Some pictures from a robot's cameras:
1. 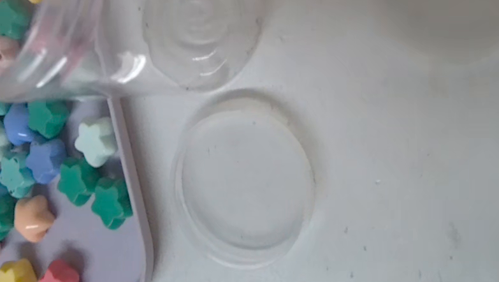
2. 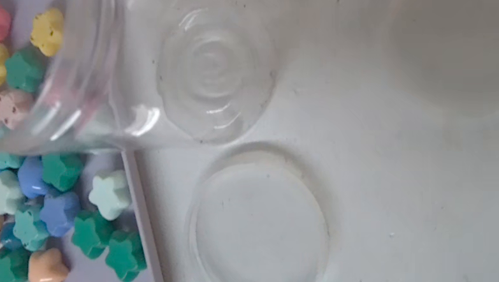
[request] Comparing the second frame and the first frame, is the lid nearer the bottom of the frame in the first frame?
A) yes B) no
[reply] B) no
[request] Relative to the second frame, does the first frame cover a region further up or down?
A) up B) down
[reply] B) down
